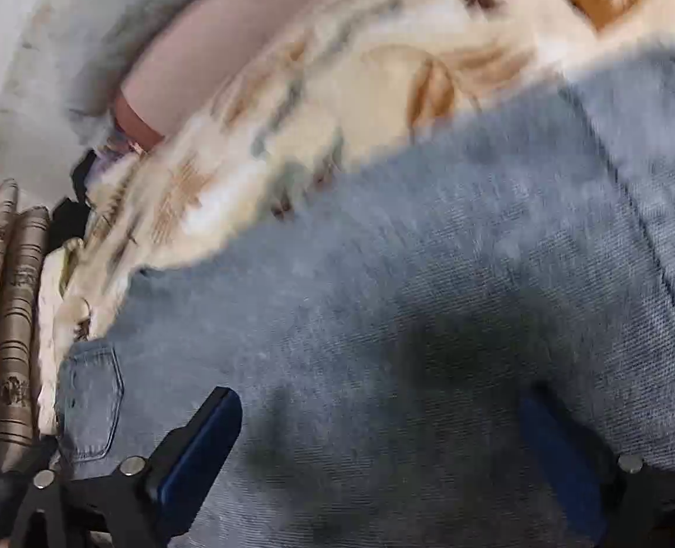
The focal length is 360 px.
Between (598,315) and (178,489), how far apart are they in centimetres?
11.8

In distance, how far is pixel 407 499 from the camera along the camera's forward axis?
9.7cm

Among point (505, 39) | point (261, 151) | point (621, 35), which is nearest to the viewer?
point (621, 35)

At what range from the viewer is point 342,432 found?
4.77 inches

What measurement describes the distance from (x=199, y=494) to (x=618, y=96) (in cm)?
18.5

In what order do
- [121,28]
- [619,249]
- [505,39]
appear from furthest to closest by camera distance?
[121,28], [505,39], [619,249]

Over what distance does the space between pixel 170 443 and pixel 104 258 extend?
0.59 m

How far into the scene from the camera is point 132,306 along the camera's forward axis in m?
0.29

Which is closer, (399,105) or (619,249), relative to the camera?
(619,249)

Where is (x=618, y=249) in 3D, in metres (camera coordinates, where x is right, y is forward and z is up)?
(0.081, 0.081, 0.008)

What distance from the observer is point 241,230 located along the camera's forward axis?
24.0 centimetres

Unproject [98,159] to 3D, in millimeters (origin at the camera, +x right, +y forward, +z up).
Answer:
(-628, 752, 298)

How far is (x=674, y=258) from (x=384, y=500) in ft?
0.39

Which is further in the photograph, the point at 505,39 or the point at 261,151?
the point at 261,151

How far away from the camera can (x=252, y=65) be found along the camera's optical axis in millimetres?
454

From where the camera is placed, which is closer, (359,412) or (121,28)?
(359,412)

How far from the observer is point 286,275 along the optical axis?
0.17m

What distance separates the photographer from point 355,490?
0.358 ft

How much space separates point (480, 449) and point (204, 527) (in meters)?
0.14

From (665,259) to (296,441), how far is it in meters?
0.14

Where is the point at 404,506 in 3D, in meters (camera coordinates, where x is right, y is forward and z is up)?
(0.020, 0.097, -0.075)

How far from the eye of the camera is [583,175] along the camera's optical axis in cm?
9.5

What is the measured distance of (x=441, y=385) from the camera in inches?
4.16
